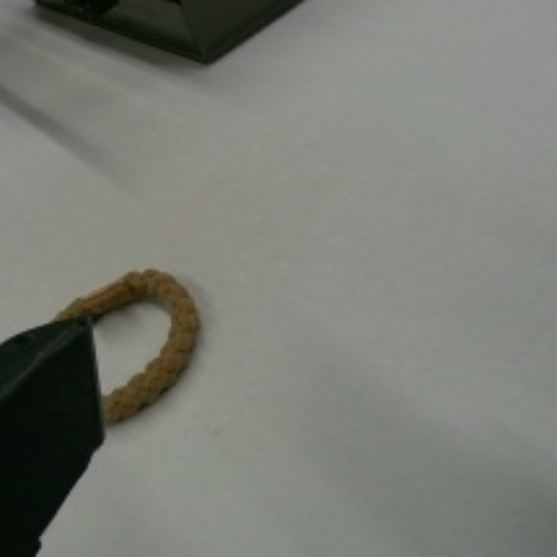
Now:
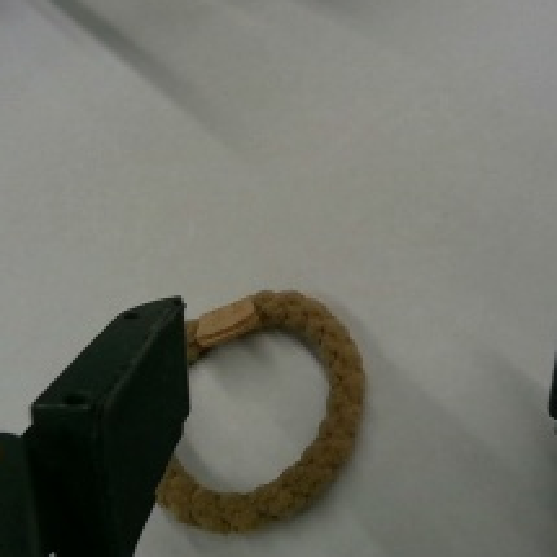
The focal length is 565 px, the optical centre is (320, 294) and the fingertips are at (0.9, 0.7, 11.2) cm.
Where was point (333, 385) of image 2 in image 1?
[172, 322]
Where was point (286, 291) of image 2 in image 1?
[147, 270]
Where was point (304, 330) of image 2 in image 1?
[157, 294]
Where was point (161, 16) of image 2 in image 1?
[80, 103]
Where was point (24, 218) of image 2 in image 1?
out of view
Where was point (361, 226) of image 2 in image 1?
[207, 227]
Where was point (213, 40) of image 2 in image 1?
[118, 116]
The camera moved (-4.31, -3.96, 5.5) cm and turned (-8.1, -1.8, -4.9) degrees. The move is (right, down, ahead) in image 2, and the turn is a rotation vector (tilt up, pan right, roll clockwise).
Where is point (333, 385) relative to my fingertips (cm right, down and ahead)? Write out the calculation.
In image 1: (172, 322)
Lens distortion: small
Without the rotation = (172, 322) rotated by (8.1, 1.8, 4.9) degrees = (192, 230)
Disparity in y = 230 - 385 = -155 px
Pixels from centre = 230 - 294 = -64 px
Depth = (focal length * move down - pixels from centre * move ahead) / disparity = (565 * (-3.96) - (-64) * 5.5) / (-155) = (-2237.4 - (-352)) / (-155) = -1885.4 / (-155) = 12.2 cm
Right of the camera = (x - centre x) * depth / focal length = (333 - 320) * 12.2 / 565 = 0.3 cm
Down from the camera = (y - centre y) * depth / focal length = (385 - 294) * 12.2 / 565 = 2.0 cm
From the fingertips = (right, down, depth) - fingertips = (0.3, 2.0, 12.2) - (0.9, 0.7, 11.2) = (-0.6, 1.3, 1.0) cm
Would closing now pinch that exact spot? maybe
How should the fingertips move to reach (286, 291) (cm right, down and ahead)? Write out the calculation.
In image 1: (147, 270)
Lens distortion: small
Without the rotation = (147, 270) rotated by (8.1, 1.8, 4.9) degrees = (169, 175)
Disparity in x = 169 - 286 = -117 px
Pixels from centre = 169 - 320 = -151 px
Depth = (focal length * move right - pixels from centre * move ahead) / disparity = (565 * (-4.31) - (-151) * 5.5) / (-117) = (-2435.15 - (-830.5)) / (-117) = -1604.65 / (-117) = 13.7 cm
Right of the camera = (x - centre x) * depth / focal length = (286 - 320) * 13.7 / 565 = -0.8 cm
Down from the camera = (y - centre y) * depth / focal length = (291 - 294) * 13.7 / 565 = -0.1 cm
From the fingertips = (right, down, depth) - fingertips = (-0.8, -0.1, 13.7) - (0.9, 0.7, 11.2) = (-1.7, -0.8, 2.5) cm
Would closing now pinch that exact spot? no
